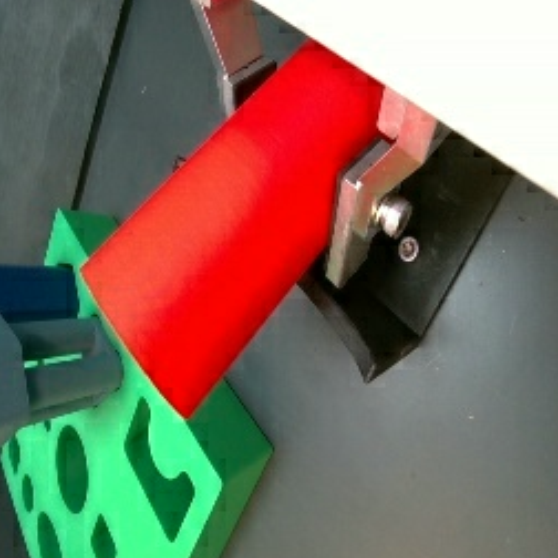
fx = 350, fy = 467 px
Please tell me the depth of the spot at 397,488 as seen from the camera. Give it in cm. No need to be exact. Don't use digits. eighteen centimetres
The spot at 133,38 and the spot at 240,337: which is further from the camera? the spot at 133,38
In this picture, how far from the camera is the spot at 342,539? Give it in cm. No need to be exact. Don't use digits. twenty centimetres
How far off is the spot at 342,539 from the spot at 319,231? Give it in cm. No need to be exact. Don't use digits. fifteen centimetres
